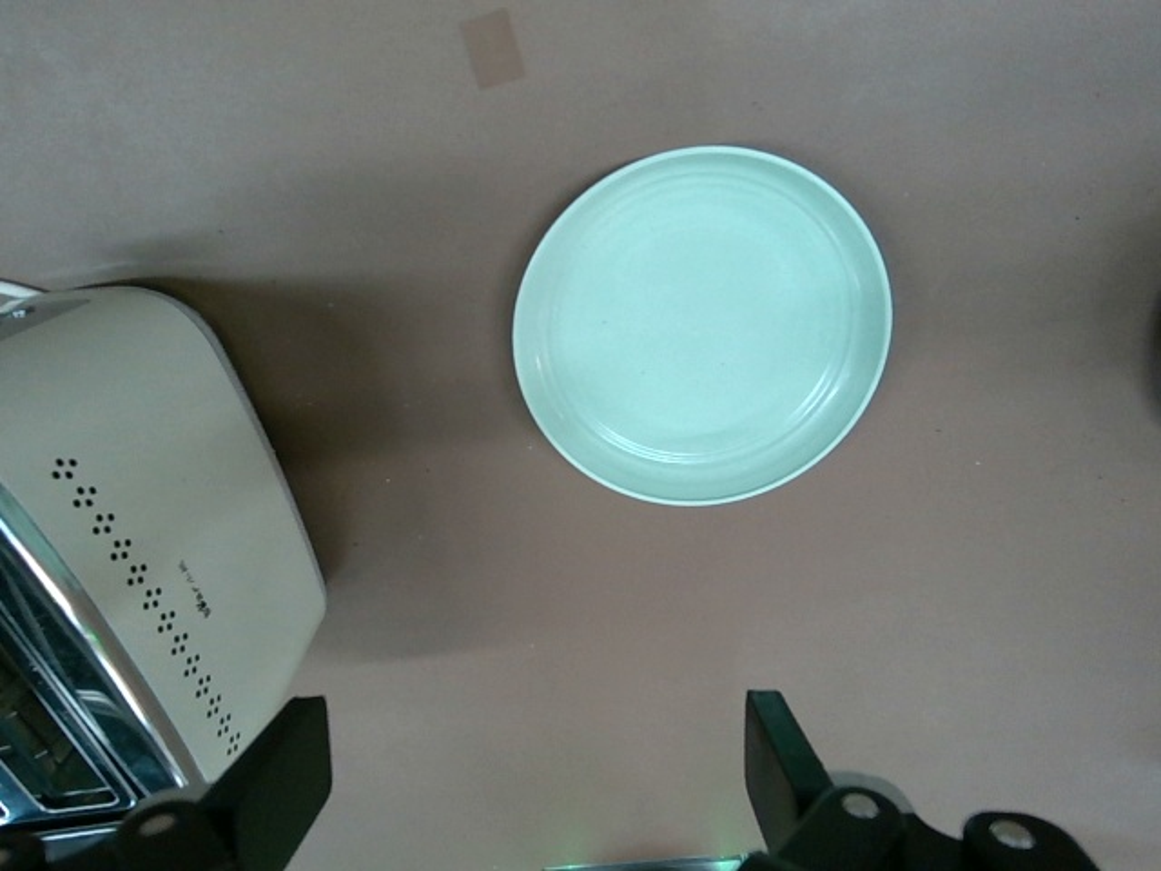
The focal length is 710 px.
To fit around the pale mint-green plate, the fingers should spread 19.8 cm.
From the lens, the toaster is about 30.7 cm away.
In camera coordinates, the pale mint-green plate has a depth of 38.6 cm.
